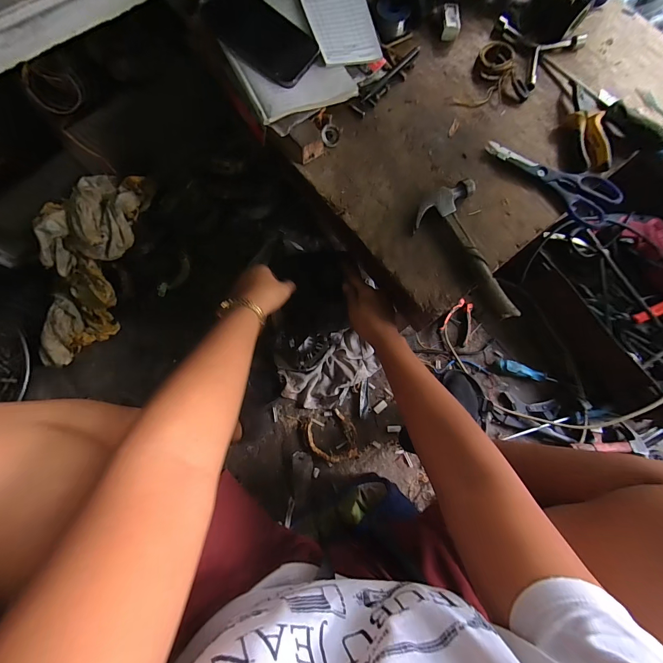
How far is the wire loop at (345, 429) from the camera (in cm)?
72.3
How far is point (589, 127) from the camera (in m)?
0.49
